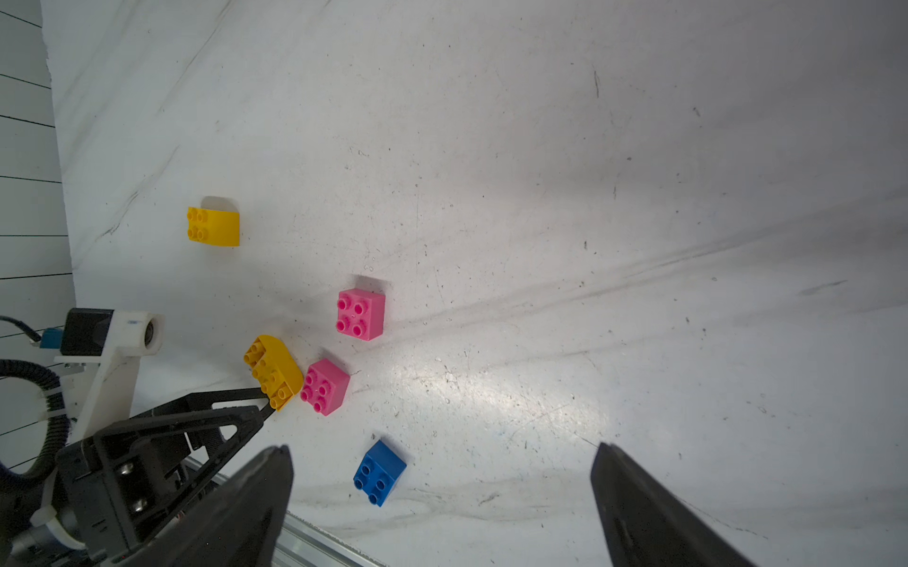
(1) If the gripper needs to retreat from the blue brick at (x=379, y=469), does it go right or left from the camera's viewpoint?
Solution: right
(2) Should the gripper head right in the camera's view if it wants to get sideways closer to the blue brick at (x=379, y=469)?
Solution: no
